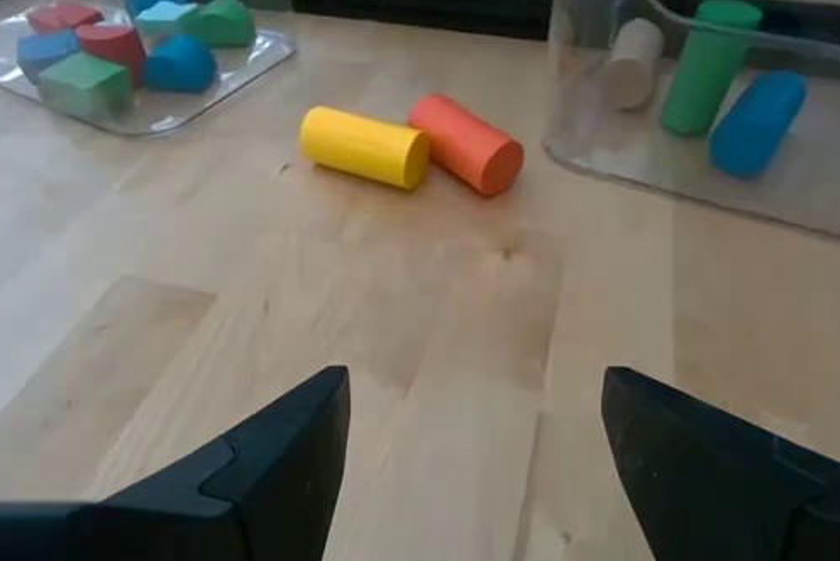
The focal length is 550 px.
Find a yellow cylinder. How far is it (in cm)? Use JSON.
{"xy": [364, 148], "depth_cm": 27.1}
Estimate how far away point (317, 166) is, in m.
0.298
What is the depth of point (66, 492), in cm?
17.9
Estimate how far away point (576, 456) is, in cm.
18.7
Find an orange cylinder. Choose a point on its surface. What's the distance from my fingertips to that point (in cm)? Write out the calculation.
Where the fingertips would meet: pixel (474, 399), depth: about 11.0 cm
Orange cylinder: pixel (468, 143), depth: about 26.7 cm
Ahead = object depth - fingertip depth = 26.7 - 11.0 = 15.7 cm
Right of the fingertips: about 1.2 cm
Down from the fingertips: about -9.7 cm
Distance = sqrt(ahead^2 + right^2 + down^2) = sqrt(15.7^2 + 1.2^2 + (-9.7)^2) = 18.5 cm
